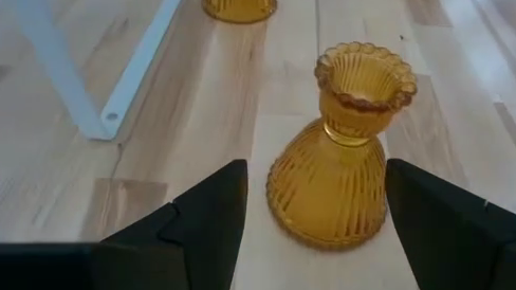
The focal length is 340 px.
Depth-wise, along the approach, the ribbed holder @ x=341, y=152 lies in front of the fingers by 4.4cm.
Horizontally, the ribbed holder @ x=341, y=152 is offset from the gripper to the right.
